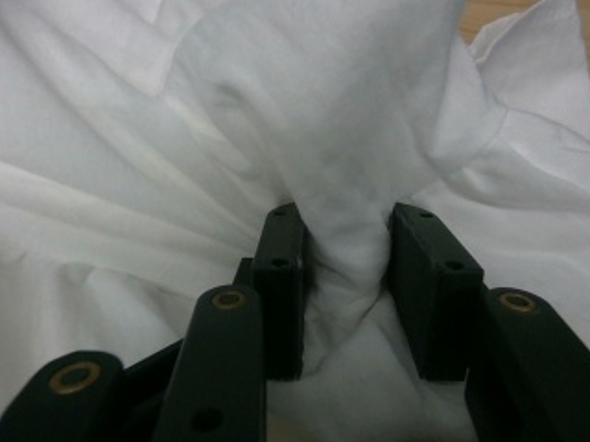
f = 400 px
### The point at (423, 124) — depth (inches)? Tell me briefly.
The camera is separated from the point at (423, 124) by 5.1 inches.

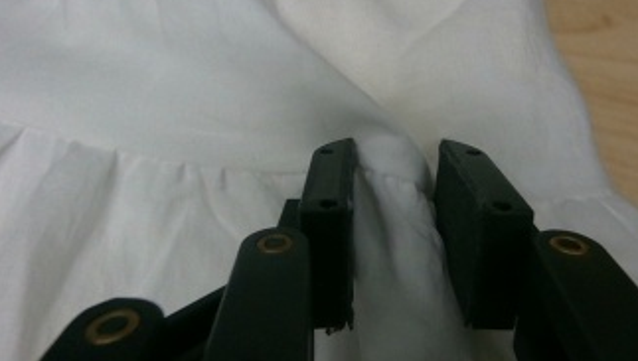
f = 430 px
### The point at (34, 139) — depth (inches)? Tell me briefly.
The camera is separated from the point at (34, 139) by 5.2 inches.

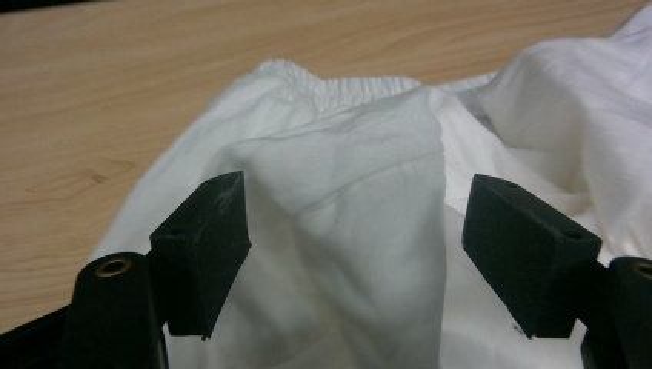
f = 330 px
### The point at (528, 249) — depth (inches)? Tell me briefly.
The camera is separated from the point at (528, 249) by 3.0 inches.

